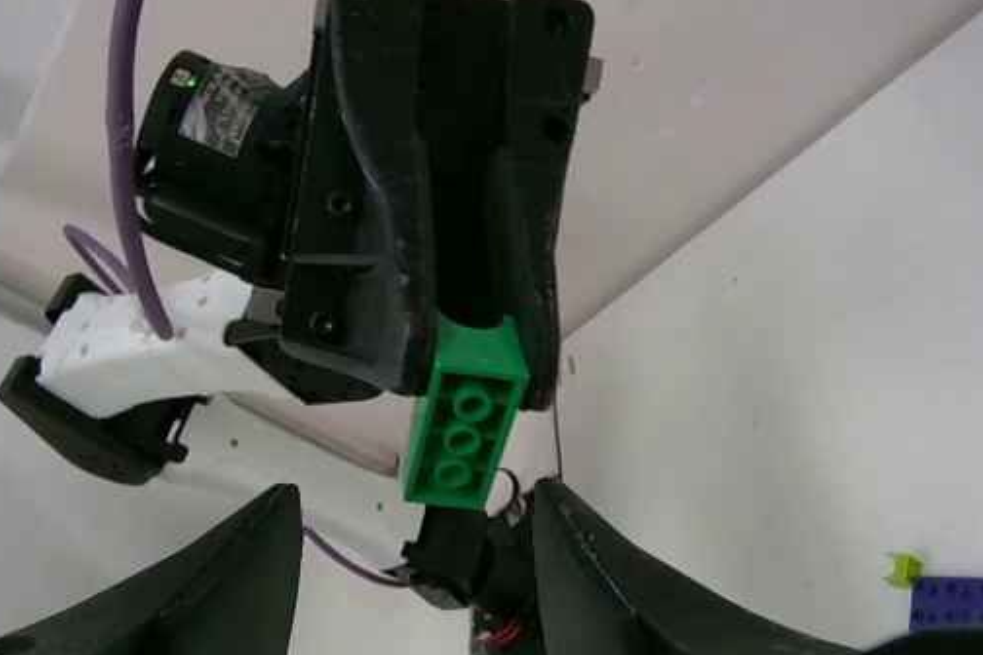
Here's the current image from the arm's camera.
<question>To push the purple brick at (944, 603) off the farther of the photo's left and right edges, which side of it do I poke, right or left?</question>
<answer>Right.</answer>
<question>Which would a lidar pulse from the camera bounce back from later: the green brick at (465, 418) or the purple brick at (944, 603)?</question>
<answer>The purple brick.</answer>
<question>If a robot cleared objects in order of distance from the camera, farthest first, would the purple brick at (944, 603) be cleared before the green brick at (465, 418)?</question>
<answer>Yes.</answer>
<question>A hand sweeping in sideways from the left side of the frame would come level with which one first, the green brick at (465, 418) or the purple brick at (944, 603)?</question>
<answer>The green brick.</answer>
